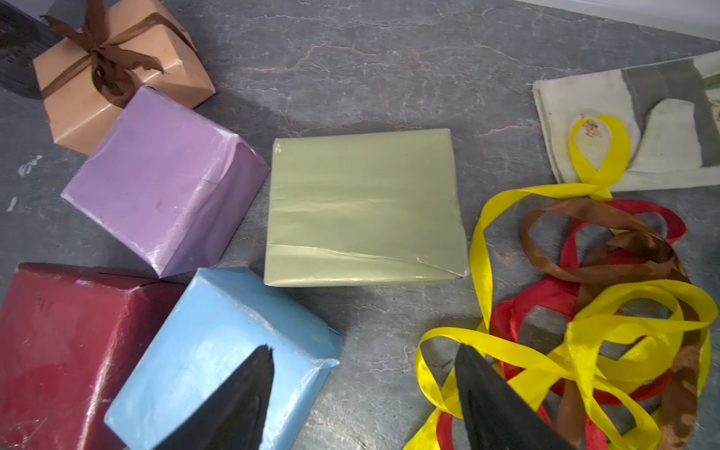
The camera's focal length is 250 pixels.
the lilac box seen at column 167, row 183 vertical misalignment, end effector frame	Up by 1.1 centimetres
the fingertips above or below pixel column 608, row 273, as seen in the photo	Below
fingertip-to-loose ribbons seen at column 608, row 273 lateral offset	Right by 23.0 centimetres
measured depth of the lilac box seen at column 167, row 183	23.2 centimetres
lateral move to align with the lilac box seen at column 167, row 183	Left by 18.1 centimetres
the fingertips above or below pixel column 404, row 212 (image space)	Below
